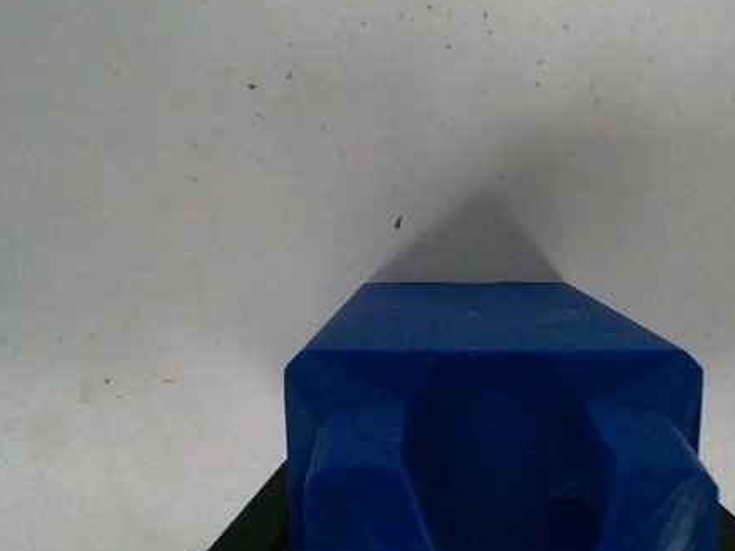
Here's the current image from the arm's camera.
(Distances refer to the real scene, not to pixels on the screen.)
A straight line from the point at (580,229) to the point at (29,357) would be 13 centimeters long.
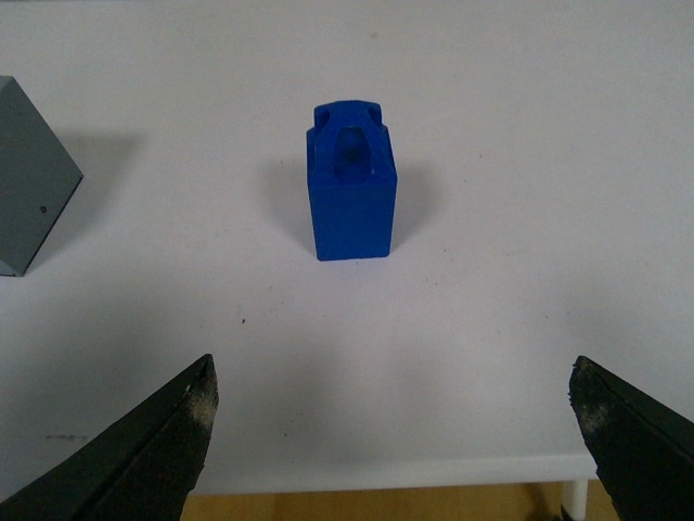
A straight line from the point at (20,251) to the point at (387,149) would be 23 centimeters long.
